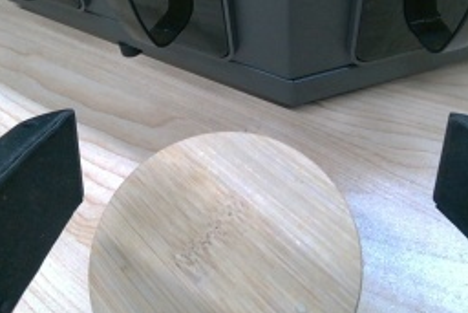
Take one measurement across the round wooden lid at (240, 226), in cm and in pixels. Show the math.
Physical size ≈ 6.5 cm
Edges: (99, 226), (353, 226)
Size in pixels = 353 - 99 = 254 px
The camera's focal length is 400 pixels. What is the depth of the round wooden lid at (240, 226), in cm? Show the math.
Depth = focal length × physical size / size in pixels = 400 × 6.5 / 254 = 10.2 cm
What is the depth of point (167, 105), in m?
0.24
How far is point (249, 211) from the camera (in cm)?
10.3
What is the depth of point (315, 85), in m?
0.21
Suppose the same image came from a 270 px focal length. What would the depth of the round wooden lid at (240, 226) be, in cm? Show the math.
Depth = focal length × physical size / size in pixels = 270 × 6.5 / 254 = 6.9 cm
